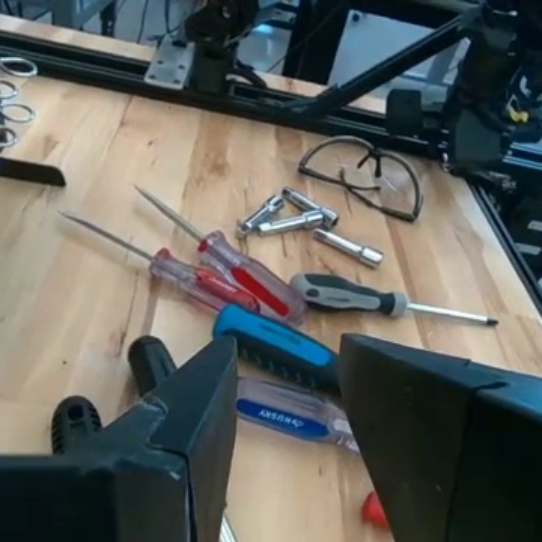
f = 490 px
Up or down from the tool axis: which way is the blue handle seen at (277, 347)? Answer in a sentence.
The gripper should go down.
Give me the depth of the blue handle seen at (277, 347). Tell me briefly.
34.1 centimeters or so.
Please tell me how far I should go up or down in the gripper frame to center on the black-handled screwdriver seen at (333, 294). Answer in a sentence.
Move 9.7 centimeters down.
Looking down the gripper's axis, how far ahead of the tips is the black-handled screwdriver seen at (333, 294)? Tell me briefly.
About 27.8 centimeters, forward only.
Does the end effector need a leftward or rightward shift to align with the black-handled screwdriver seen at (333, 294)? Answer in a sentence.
That's right.
